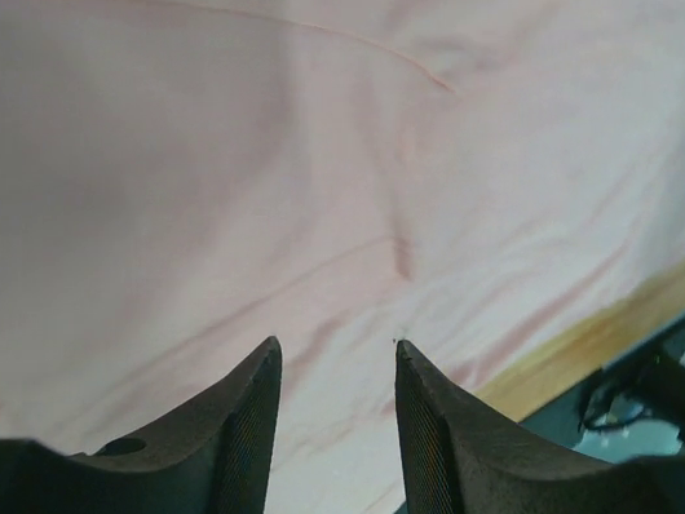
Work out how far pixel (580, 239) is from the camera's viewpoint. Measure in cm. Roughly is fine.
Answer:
36 centimeters.
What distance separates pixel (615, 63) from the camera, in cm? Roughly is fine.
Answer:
29 centimeters.
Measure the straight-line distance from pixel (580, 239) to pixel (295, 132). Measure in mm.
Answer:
252 millimeters.
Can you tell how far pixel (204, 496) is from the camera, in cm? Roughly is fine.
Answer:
6 centimeters.
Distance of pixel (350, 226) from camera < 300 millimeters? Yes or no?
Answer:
Yes.
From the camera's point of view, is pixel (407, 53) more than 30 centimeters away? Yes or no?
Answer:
No.
